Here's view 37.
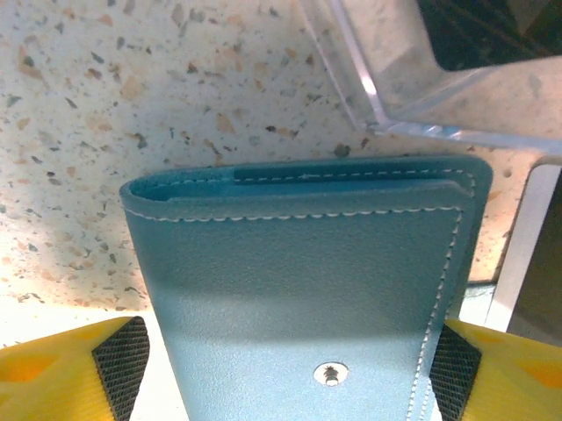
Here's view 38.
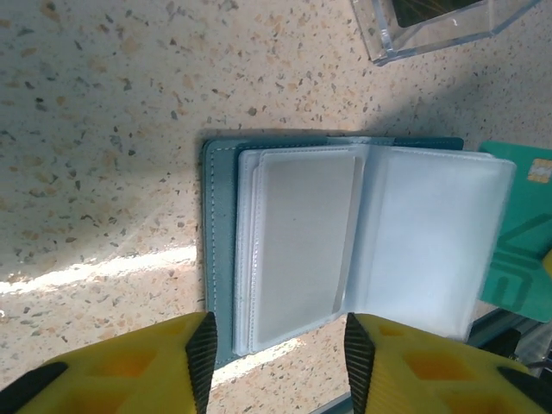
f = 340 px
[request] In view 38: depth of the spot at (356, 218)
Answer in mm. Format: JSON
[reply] {"estimate_mm": 169}
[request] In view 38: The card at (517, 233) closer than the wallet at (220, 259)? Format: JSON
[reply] {"estimate": false}
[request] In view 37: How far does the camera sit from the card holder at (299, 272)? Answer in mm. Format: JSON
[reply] {"estimate_mm": 70}
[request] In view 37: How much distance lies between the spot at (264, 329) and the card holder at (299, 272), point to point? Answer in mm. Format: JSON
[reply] {"estimate_mm": 18}
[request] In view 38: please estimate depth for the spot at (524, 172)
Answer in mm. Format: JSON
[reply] {"estimate_mm": 167}
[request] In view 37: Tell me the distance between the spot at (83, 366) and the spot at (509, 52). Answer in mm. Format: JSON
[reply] {"estimate_mm": 92}
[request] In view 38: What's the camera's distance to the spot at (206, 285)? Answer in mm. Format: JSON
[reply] {"estimate_mm": 139}
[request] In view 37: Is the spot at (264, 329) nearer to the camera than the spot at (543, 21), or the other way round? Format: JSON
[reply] {"estimate": "spot at (543, 21)"}
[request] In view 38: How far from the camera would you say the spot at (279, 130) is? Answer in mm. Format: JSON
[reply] {"estimate_mm": 141}
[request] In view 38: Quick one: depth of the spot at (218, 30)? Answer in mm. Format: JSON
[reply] {"estimate_mm": 115}
